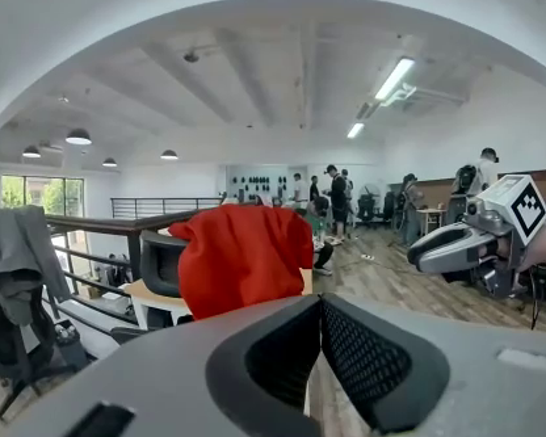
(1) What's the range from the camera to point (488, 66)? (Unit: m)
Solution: 1.26 m.
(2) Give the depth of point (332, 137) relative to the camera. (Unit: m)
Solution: 5.08 m.
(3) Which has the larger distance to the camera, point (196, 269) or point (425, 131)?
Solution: Point (425, 131).
